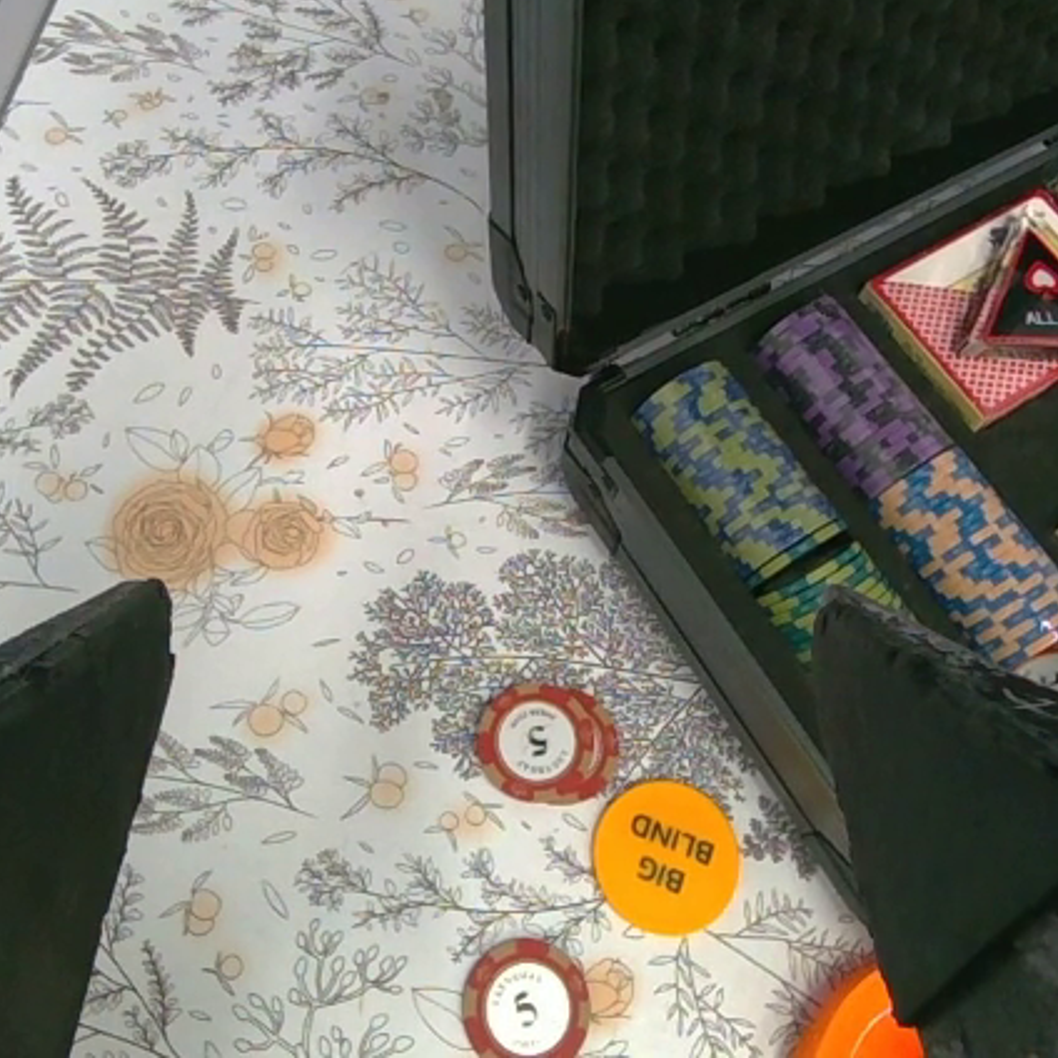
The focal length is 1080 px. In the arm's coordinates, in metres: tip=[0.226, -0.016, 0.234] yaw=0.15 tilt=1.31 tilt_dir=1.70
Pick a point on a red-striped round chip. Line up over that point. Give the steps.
Red-striped round chip: at (527, 994)
Where the gripper would land: (428, 816)
Gap right in the image ≈ 0.032 m
Gap up in the image ≈ -0.053 m
Image right, in the arm's axes = (cos(yaw), sin(yaw)) = (cos(0.15), sin(0.15)) = (0.989, 0.149)
Image up, in the arm's axes = (-sin(yaw), cos(yaw)) = (-0.149, 0.989)
Move = gap right × image right + gap up × image up = 0.032 × (0.989, 0.149) + (-0.053) × (-0.149, 0.989) = (0.040, -0.048) m
New position = tip + move = (0.226, -0.016) + (0.040, -0.048) = (0.266, -0.064) m
Distance to move = √(0.040² + (-0.048)²) = 0.062 m
Lined up before moving (within 0.02 m)? 0.062 ≥ 0.02, so no
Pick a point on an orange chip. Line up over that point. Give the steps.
Orange chip: at (857, 1014)
Where the gripper would land: (428, 816)
Gap right in the image ≈ 0.135 m
Gap up in the image ≈ -0.059 m
Image right, in the arm's axes = (cos(yaw), sin(yaw)) = (cos(0.15), sin(0.15)) = (0.989, 0.149)
Image up, in the arm's axes = (-sin(yaw), cos(yaw)) = (-0.149, 0.989)
Move = gap right × image right + gap up × image up = 0.135 × (0.989, 0.149) + (-0.059) × (-0.149, 0.989) = (0.142, -0.038) m
New position = tip + move = (0.226, -0.016) + (0.142, -0.038) = (0.368, -0.054) m
Distance to move = √(0.142² + (-0.038)²) = 0.147 m
Lined up before moving (within 0.02 m)? 0.147 ≥ 0.02, so no
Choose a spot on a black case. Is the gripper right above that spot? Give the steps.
Black case: at (822, 48)
Where the gripper would land: (428, 816)
Gap right in the image ≈ 0.116 m
Gap up in the image ≈ 0.224 m
Image right, in the arm's axes = (cos(yaw), sin(yaw)) = (cos(0.15), sin(0.15)) = (0.989, 0.149)
Image up, in the arm's axes = (-sin(yaw), cos(yaw)) = (-0.149, 0.989)
Move = gap right × image right + gap up × image up = 0.116 × (0.989, 0.149) + 0.224 × (-0.149, 0.989) = (0.081, 0.239) m
New position = tip + move = (0.226, -0.016) + (0.081, 0.239) = (0.307, 0.223) m
Distance to move = √(0.081² + 0.239²) = 0.252 m
Lined up (within 0.02 m)? 0.252 ≥ 0.02, so no
